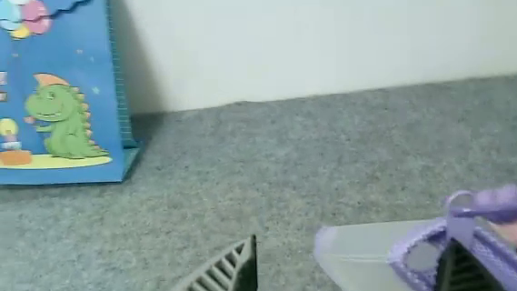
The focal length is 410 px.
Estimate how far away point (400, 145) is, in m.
0.488
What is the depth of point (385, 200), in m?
0.429
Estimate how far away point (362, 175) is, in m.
0.461
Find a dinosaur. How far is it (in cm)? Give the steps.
Location: (57, 104)
Edge pixels: (40, 74), (76, 159)
Span in the image = sqrt((76 - 40)**2 + (159 - 74)**2) = 92 px
Physical span ~ 10.3 cm
Distance = focal length * physical span / span in the image = 410 * 10.3 / 92 = 45.9 cm
